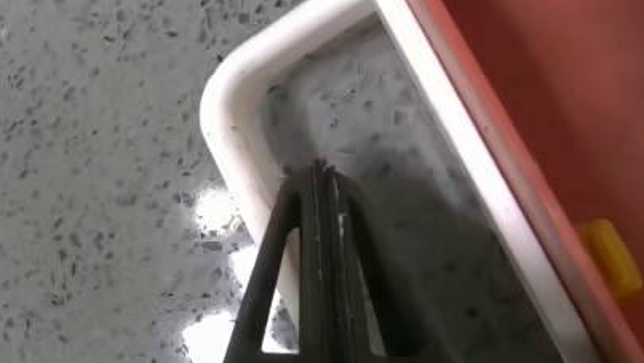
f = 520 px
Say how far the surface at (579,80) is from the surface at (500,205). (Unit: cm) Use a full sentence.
A string stretched from the surface at (579,80) to the surface at (500,205) would measure 5.0 cm.
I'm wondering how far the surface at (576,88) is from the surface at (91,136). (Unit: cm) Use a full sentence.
The 3D distance between the surface at (91,136) and the surface at (576,88) comes to 14.4 cm.
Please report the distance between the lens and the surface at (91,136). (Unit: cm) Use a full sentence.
From where the picture was taken, the surface at (91,136) is about 16.4 cm away.
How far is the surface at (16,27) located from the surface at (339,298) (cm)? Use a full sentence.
Between the surface at (16,27) and the surface at (339,298), the distance is 15.0 cm.
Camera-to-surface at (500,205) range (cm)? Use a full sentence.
Measured from the camera, the surface at (500,205) is 12.1 cm away.
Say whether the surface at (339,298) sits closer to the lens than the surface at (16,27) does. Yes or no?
Yes.
